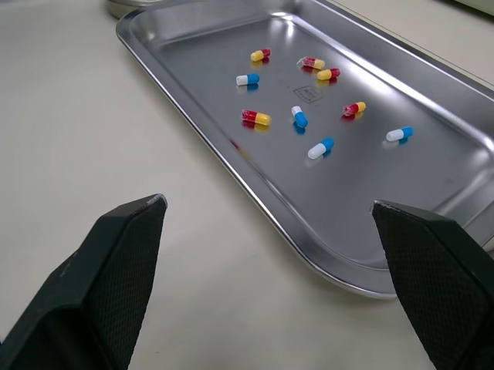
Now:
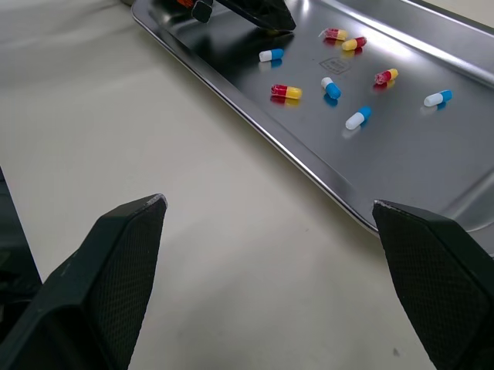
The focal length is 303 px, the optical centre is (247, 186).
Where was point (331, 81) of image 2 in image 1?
[300, 110]
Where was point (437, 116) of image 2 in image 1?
[398, 151]
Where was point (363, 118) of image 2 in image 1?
[325, 148]
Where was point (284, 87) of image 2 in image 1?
[254, 113]
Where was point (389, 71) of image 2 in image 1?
[357, 104]
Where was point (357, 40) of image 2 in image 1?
[332, 71]
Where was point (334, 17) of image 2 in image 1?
[316, 46]
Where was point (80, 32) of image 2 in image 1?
[64, 42]
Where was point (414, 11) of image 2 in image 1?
[389, 48]
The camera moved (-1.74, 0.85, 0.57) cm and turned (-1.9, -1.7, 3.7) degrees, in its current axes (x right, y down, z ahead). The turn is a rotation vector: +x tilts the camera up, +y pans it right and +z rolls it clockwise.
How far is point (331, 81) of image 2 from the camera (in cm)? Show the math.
Match in image 1: (300, 110)
Lens distortion: small
With the camera's turn undone = (300, 110) rotated by (1.9, 1.7, -3.7) degrees = (304, 95)
Disparity in x = 304 - 331 = -27 px
Pixels from centre = 304 - 247 = 57 px
Depth = (focal length * move right - pixels from centre * move ahead) / disparity = (303 * (-1.74) - 57 * 0.57) / (-27) = (-527.22 - 32.49) / (-27) = -559.71 / (-27) = 20.7 cm
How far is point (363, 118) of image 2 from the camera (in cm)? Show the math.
Match in image 1: (325, 148)
Lens distortion: small
With the camera's turn undone = (325, 148) rotated by (1.9, 1.7, -3.7) degrees = (332, 132)
Disparity in x = 332 - 363 = -31 px
Pixels from centre = 332 - 247 = 85 px
Depth = (focal length * move right - pixels from centre * move ahead) / disparity = (303 * (-1.74) - 85 * 0.57) / (-31) = (-527.22 - 48.45) / (-31) = -575.67 / (-31) = 18.6 cm
